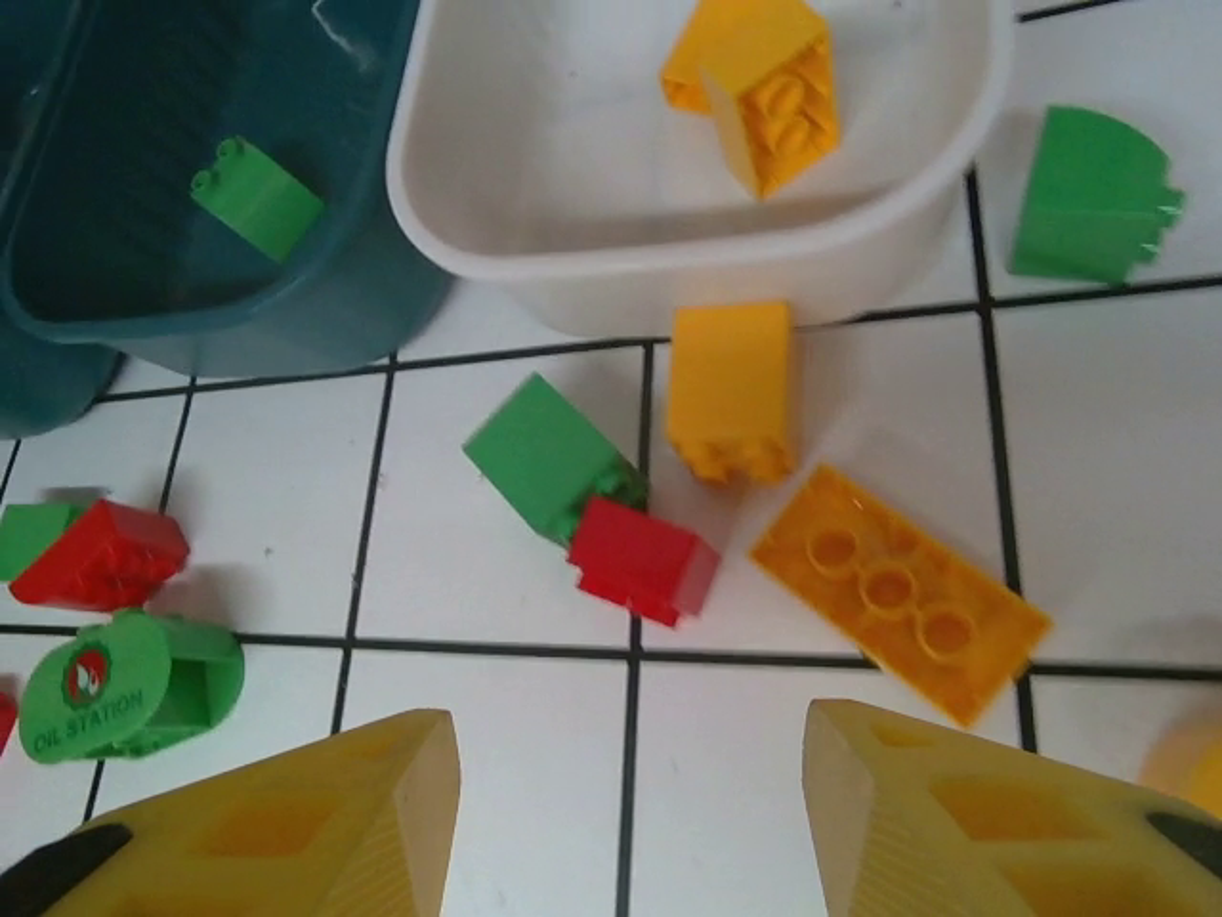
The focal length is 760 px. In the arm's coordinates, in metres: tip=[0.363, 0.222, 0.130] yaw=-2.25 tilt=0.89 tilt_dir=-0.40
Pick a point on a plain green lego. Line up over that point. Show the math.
Plain green lego: pixel (537, 449)
Spot straight below the gripper: (777, 755)
Error right in the picture ≈ -0.053 m
Error up in the picture ≈ 0.082 m
Picture right, in the arm's axes = (cos(yaw), sin(yaw)) = (cos(-2.25), sin(-2.25)) = (-0.628, -0.778)
Picture up, in the arm's axes = (-sin(yaw), cos(yaw)) = (0.778, -0.628)
Move = error right * picture right + error up * picture up = -0.053 * (-0.628, -0.778) + 0.082 * (0.778, -0.628) = (0.097, -0.010) m
Goal = tip + move = (0.363, 0.222) + (0.097, -0.010) = (0.460, 0.212) m
Distance to move = sqrt(0.097^2 + (-0.010)^2) = 0.098 m
Lined up to begin with (within 0.02 m)? 0.098 >= 0.02, so no
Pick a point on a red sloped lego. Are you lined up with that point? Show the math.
Red sloped lego: pixel (117, 554)
Spot straight below the gripper: (777, 755)
Error right in the picture ≈ -0.217 m
Error up in the picture ≈ 0.069 m
Picture right, in the arm's axes = (cos(yaw), sin(yaw)) = (cos(-2.25), sin(-2.25)) = (-0.628, -0.778)
Picture up, in the arm's axes = (-sin(yaw), cos(yaw)) = (0.778, -0.628)
Move = error right * picture right + error up * picture up = -0.217 * (-0.628, -0.778) + 0.069 * (0.778, -0.628) = (0.190, 0.125) m
Goal = tip + move = (0.363, 0.222) + (0.190, 0.125) = (0.553, 0.347) m
Distance to move = sqrt(0.190^2 + 0.125^2) = 0.227 m
Lined up (within 0.02 m)? 0.227 >= 0.02, so no
